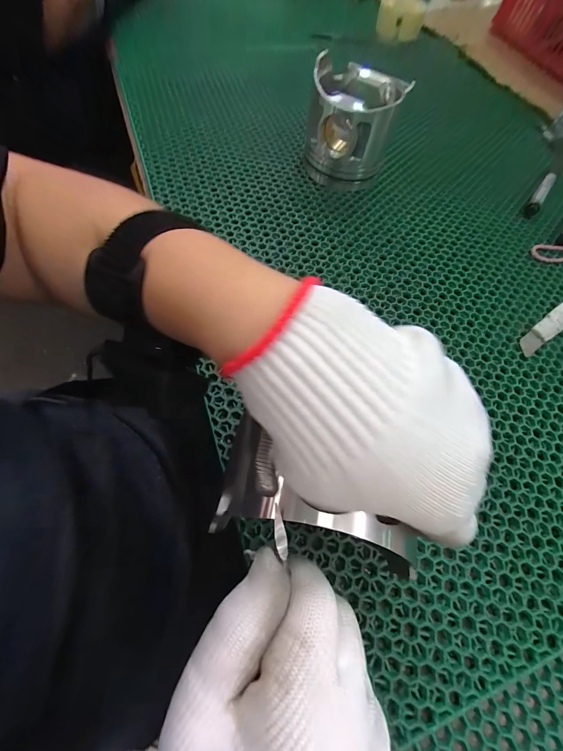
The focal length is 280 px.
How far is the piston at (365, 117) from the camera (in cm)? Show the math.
Edge pixels: (364, 66), (320, 184)
True size across the line of sight ≈ 16.4 cm
Size in the image = √((364 - 320)² + (184 - 66)²) = 126 px
Distance = focal length × true size / size in the image = 280 × 16.4 / 126 = 36.4 cm
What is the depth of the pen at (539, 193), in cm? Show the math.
Edge pixels: (554, 173), (524, 218)
True size across the line of sight ≈ 7.5 cm
Size in the image = √((554 - 524)² + (218 - 173)²) = 54 px
Distance = focal length × true size / size in the image = 280 × 7.5 / 54 = 38.9 cm
